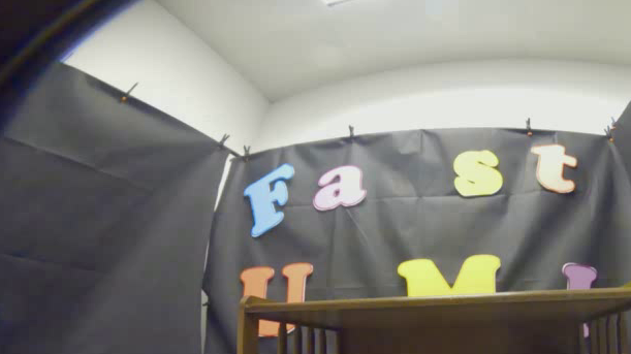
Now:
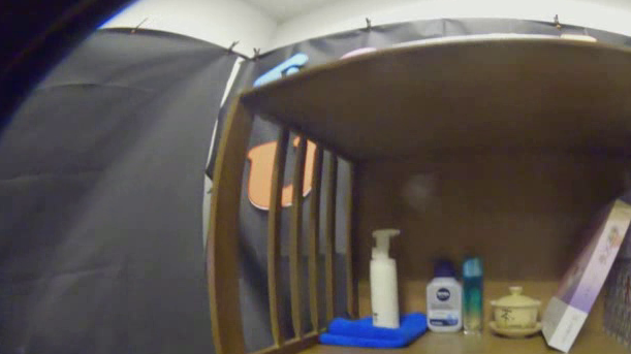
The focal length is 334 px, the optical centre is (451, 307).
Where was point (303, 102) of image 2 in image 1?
[296, 313]
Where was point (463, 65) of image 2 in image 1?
[421, 308]
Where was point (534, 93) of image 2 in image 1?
[482, 312]
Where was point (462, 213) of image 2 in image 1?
out of view
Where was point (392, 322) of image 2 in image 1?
out of view
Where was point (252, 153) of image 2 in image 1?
[245, 271]
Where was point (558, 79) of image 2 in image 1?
[500, 308]
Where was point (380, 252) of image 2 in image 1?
out of view
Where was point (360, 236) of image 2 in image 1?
out of view
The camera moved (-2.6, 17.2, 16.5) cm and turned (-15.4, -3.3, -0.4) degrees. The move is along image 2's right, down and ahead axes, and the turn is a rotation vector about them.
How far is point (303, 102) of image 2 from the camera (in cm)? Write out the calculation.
Same point in image 1: (296, 313)
Lens distortion: too large to triangulate
Depth ≈ 30.2 cm
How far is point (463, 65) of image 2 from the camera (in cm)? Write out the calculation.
Same point in image 1: (421, 308)
Lens distortion: too large to triangulate
Depth ≈ 25.2 cm
